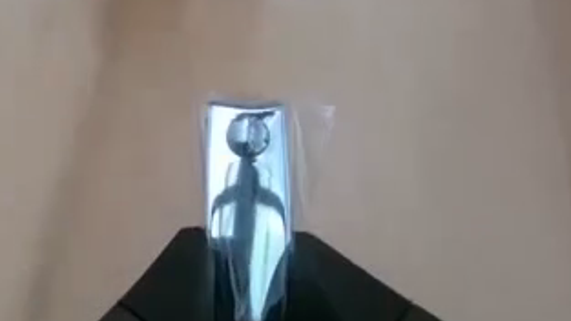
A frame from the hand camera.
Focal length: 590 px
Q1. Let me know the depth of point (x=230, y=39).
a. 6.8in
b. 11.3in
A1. a.

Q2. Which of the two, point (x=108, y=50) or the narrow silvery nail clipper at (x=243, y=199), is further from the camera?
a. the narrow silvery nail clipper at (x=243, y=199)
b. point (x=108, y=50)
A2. b.

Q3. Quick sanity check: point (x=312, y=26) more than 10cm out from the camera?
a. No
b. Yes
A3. b.

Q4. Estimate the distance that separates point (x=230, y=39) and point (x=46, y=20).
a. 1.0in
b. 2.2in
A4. b.

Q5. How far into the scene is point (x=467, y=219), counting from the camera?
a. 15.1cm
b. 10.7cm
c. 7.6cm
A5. a.

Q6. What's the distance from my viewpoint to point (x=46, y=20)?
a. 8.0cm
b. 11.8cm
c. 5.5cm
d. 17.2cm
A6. d.

